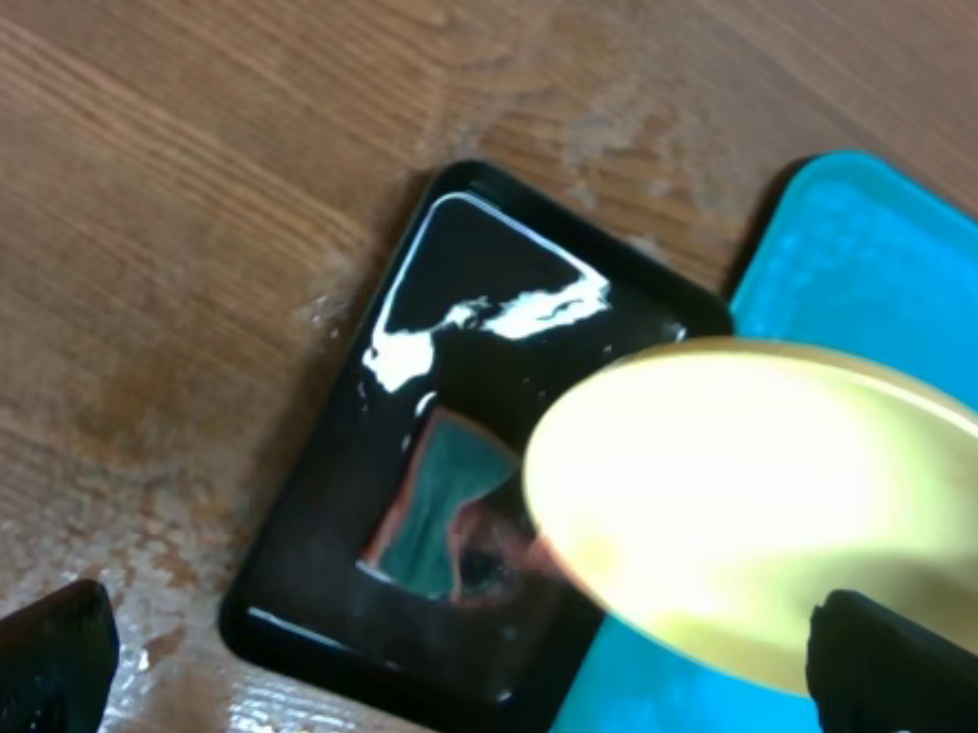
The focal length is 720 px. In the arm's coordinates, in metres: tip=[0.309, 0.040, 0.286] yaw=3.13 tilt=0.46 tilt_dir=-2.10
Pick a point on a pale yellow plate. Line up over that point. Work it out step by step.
Pale yellow plate: pixel (758, 475)
Spot straight below the gripper: (332, 398)
Error right in the image: about 0.137 m
Error up in the image: about -0.012 m
Image right, in the arm's axes = (cos(yaw), sin(yaw)) = (cos(3.13), sin(3.13)) = (-1.000, 0.012)
Image up, in the arm's axes = (-sin(yaw), cos(yaw)) = (-0.012, -1.000)
Move = error right * image right + error up * image up = 0.137 * (-1.000, 0.012) + (-0.012) * (-0.012, -1.000) = (-0.137, 0.014) m
Goal = tip + move = (0.309, 0.040) + (-0.137, 0.014) = (0.172, 0.054) m
Length of the move = sqrt((-0.137)^2 + 0.014^2) = 0.138 m
Lined up to begin with (within 0.02 m)? 0.138 >= 0.02, so no
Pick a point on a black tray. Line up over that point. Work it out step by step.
Black tray: pixel (522, 299)
Spot straight below the gripper: (332, 398)
Error right in the image: about 0.103 m
Error up in the image: about 0.054 m
Image right, in the arm's axes = (cos(yaw), sin(yaw)) = (cos(3.13), sin(3.13)) = (-1.000, 0.012)
Image up, in the arm's axes = (-sin(yaw), cos(yaw)) = (-0.012, -1.000)
Move = error right * image right + error up * image up = 0.103 * (-1.000, 0.012) + 0.054 * (-0.012, -1.000) = (-0.104, -0.053) m
Goal = tip + move = (0.309, 0.040) + (-0.104, -0.053) = (0.205, -0.013) m
Length of the move = sqrt((-0.104)^2 + (-0.053)^2) = 0.117 m
Lined up to begin with (within 0.02 m)? 0.117 >= 0.02, so no
